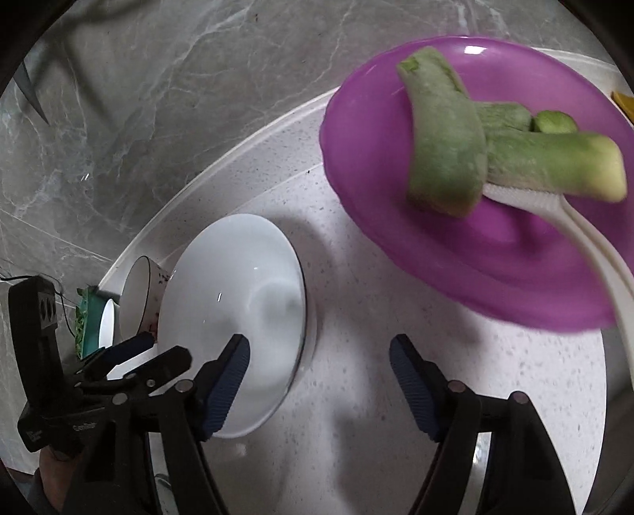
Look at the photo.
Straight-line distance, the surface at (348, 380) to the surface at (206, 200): 22.8cm.
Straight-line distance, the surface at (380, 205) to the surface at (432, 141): 4.4cm.
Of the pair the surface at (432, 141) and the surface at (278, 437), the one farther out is the surface at (278, 437).
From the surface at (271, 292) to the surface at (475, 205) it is 16.3cm.
